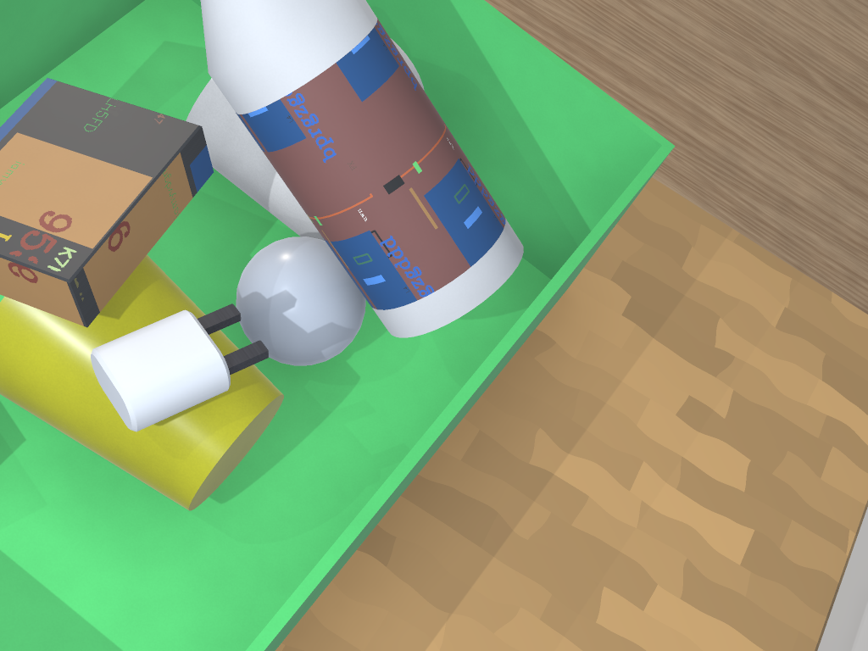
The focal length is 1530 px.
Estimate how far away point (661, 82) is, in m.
2.198
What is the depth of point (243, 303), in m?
0.657
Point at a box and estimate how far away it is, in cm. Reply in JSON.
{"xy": [88, 195], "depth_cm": 56.1}
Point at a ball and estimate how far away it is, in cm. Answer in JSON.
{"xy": [299, 302], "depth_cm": 64.5}
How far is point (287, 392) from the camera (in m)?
0.681
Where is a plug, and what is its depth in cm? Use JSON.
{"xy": [169, 366], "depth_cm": 55.6}
